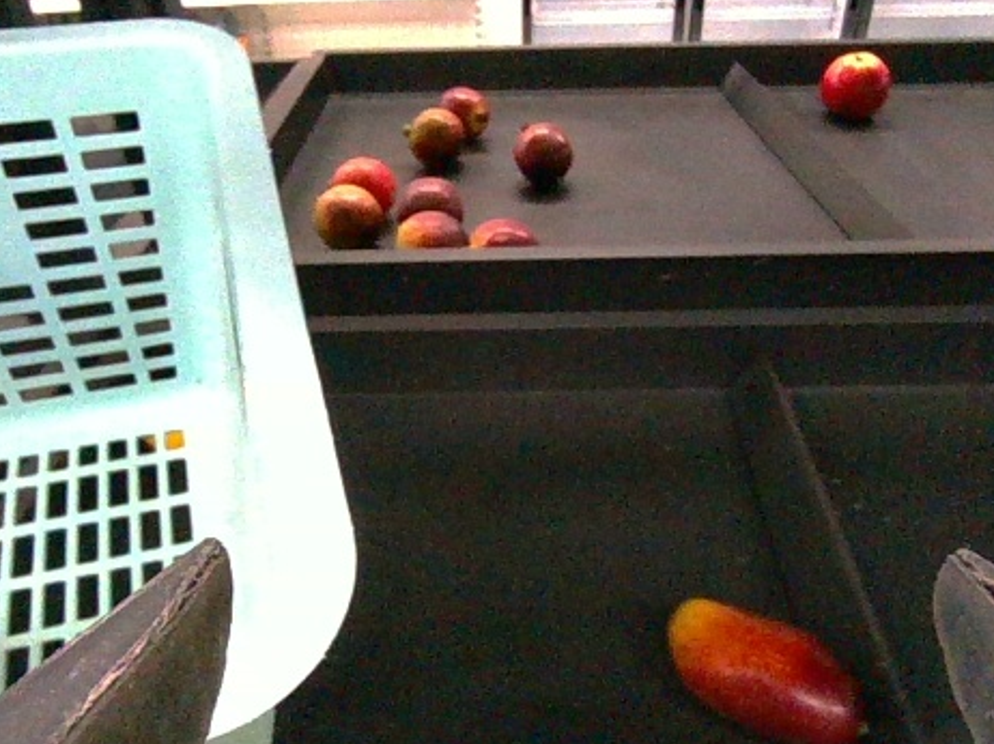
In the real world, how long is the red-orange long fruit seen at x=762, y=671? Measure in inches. about 4.4 inches
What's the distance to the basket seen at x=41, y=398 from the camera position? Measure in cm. about 42.5 centimetres
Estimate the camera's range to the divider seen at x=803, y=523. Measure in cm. about 58.1 centimetres
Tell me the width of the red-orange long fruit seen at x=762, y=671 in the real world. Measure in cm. about 6.4 centimetres
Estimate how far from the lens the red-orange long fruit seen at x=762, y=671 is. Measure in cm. about 48.5 centimetres
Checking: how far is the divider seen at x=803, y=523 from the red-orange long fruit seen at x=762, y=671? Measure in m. about 0.131 metres
